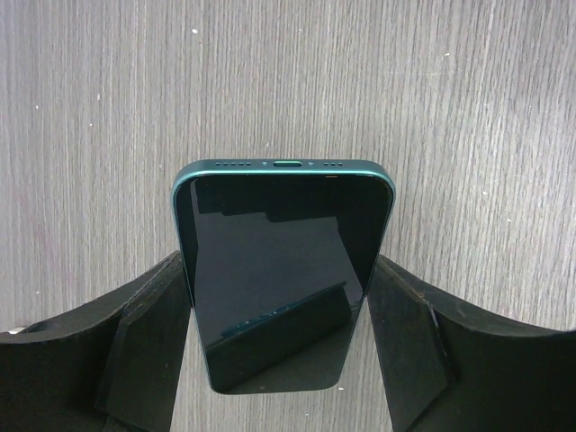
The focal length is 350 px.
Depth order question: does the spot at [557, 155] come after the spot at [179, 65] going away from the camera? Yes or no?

No.

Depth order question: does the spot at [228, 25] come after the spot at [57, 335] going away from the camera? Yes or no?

Yes.

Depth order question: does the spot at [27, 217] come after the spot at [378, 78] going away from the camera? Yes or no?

Yes.

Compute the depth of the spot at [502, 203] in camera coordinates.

It's roughly 0.184 m from the lens.

